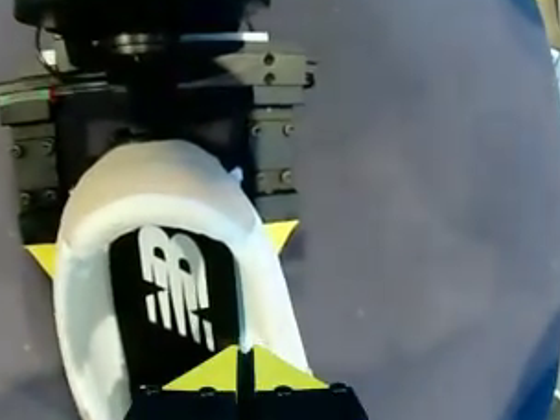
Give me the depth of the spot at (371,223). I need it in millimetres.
About 234 millimetres.
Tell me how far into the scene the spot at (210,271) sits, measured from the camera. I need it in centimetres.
Depth: 16.8 centimetres.
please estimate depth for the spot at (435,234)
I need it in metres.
That's 0.248 metres.
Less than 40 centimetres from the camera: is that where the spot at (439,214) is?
yes
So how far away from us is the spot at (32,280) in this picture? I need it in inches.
About 7.2 inches.
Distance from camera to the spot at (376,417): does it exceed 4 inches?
yes
